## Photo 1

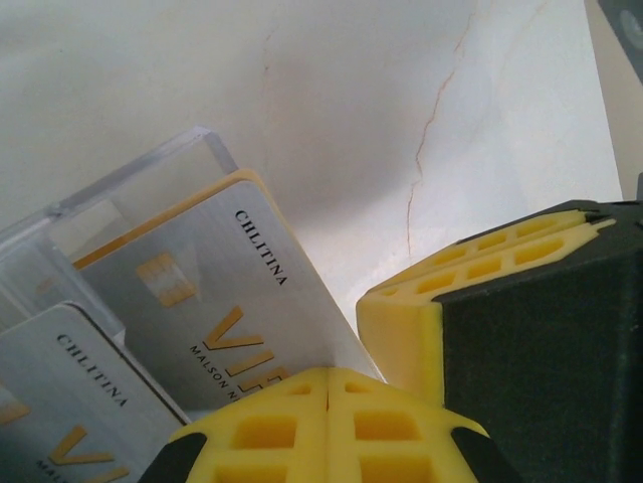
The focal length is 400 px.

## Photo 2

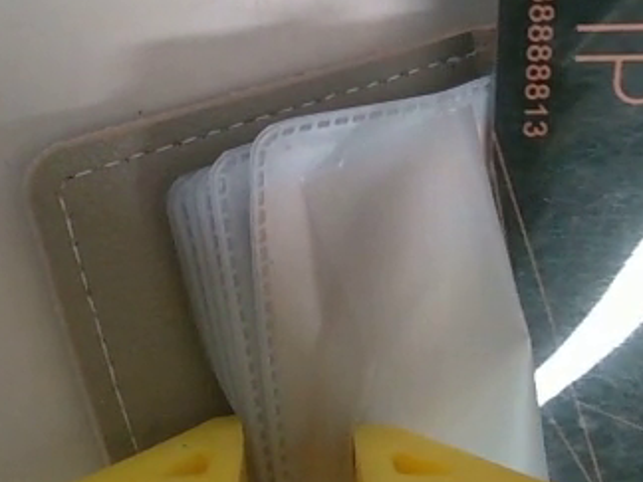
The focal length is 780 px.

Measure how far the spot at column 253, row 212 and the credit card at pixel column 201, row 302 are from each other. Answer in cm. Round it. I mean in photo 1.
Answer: ~2 centimeters.
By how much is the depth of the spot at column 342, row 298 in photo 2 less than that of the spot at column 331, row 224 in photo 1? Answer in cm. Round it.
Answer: 8 centimeters.
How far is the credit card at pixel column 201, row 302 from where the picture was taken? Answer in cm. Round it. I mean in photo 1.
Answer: ~8 centimeters.
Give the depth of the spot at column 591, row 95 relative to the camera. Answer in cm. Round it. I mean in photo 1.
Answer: ~35 centimeters.
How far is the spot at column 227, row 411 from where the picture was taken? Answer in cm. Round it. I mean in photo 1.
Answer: ~7 centimeters.
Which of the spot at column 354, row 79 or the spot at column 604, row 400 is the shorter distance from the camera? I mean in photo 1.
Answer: The spot at column 604, row 400.
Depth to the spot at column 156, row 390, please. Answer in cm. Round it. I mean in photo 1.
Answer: ~8 centimeters.
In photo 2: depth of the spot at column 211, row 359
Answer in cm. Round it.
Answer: ~9 centimeters.
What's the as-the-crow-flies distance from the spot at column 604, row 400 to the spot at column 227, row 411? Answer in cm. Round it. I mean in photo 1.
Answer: ~7 centimeters.
